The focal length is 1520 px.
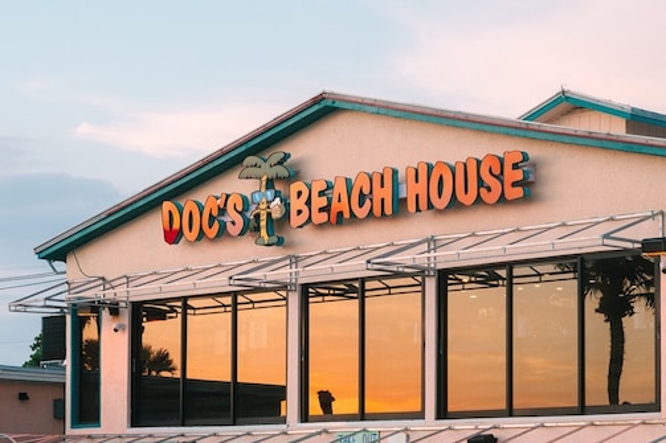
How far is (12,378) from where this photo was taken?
3417 cm

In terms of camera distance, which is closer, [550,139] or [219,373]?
[550,139]

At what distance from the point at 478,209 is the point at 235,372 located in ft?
21.3

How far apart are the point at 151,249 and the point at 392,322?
6414mm

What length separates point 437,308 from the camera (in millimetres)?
24977

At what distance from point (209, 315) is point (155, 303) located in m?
1.59

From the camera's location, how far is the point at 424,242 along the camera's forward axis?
983 inches

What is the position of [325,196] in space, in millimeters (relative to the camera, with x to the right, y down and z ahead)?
(-139, -440, 26577)

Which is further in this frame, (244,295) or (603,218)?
(244,295)

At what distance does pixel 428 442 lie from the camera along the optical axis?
24763mm

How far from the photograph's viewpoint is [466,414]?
80.5ft

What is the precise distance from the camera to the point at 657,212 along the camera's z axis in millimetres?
22092

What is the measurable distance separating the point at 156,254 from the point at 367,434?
6.68 m

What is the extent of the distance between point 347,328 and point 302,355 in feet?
3.53

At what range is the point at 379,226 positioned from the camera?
25909 millimetres

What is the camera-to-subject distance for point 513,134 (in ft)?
78.3

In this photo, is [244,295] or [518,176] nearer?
[518,176]

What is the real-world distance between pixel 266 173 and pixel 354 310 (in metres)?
3.09

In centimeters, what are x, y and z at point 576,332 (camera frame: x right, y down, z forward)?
(370, 169, 2311)

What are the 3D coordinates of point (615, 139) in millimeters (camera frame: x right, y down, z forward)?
(4155, -1209, 22416)

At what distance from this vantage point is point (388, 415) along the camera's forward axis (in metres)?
25.6
